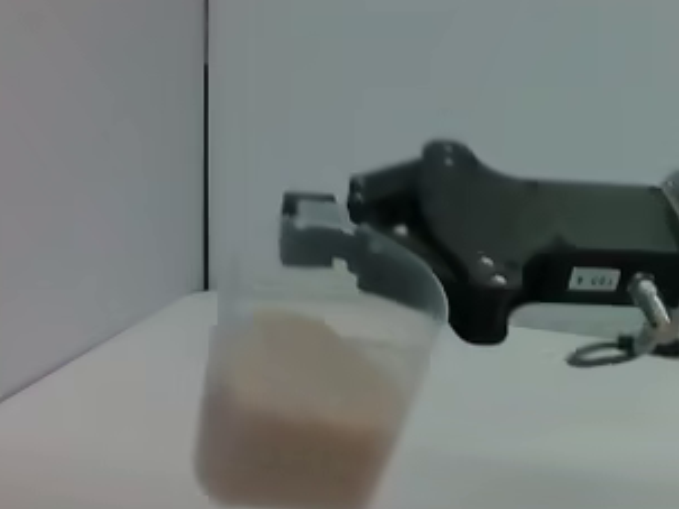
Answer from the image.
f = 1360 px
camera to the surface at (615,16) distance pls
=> 83.3 centimeters
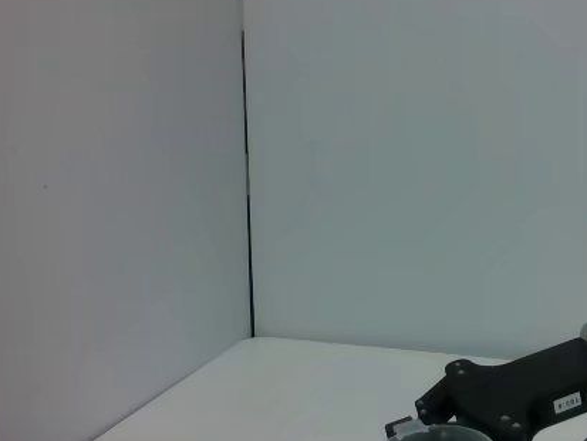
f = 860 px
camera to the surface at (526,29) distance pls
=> 82.1 centimeters
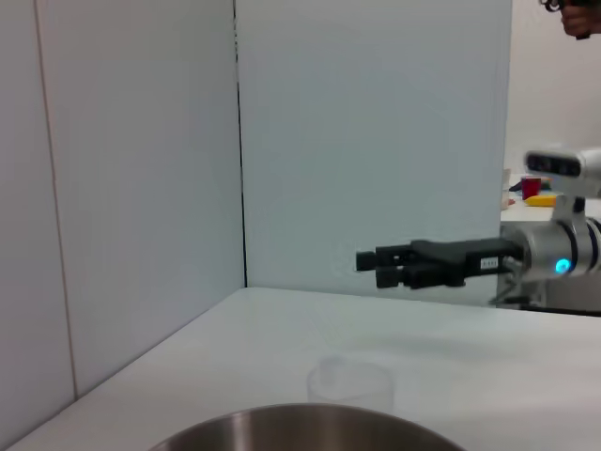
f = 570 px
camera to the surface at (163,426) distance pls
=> 54.6 centimeters
